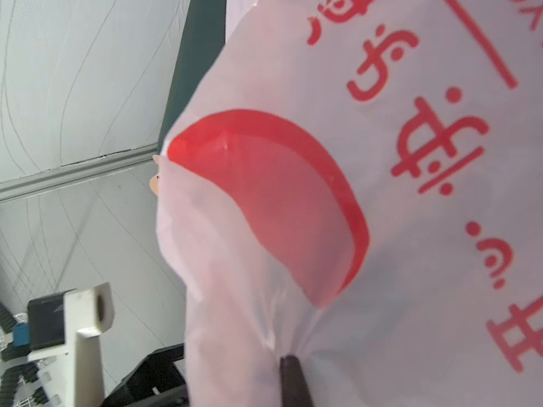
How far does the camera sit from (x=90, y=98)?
2.258 ft

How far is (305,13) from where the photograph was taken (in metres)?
0.123

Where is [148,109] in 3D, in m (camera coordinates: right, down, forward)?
(-0.273, -0.200, 0.815)

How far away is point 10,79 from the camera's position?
55.9cm

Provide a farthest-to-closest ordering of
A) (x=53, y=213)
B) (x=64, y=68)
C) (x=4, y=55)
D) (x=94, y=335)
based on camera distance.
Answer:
(x=53, y=213), (x=64, y=68), (x=4, y=55), (x=94, y=335)

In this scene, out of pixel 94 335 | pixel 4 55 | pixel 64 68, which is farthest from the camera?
pixel 64 68

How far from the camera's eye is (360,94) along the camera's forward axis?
119 mm

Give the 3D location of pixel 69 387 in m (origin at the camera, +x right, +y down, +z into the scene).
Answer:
(-0.120, 0.101, 0.233)

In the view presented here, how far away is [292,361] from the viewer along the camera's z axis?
0.087m

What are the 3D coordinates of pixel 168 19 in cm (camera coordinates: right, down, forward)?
(-17.5, -29.6, 61.3)

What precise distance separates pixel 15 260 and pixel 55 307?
2.142 feet

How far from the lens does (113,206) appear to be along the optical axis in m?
0.890

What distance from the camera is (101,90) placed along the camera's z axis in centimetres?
68.3

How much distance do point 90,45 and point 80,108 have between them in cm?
15.9

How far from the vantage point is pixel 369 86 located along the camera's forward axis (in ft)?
0.390

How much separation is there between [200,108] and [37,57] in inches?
22.39

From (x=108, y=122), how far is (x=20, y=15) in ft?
1.046

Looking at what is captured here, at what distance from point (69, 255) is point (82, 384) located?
0.668 metres

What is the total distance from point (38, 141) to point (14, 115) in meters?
0.097

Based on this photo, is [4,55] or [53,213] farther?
[53,213]

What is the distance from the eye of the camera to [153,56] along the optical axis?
2.215ft
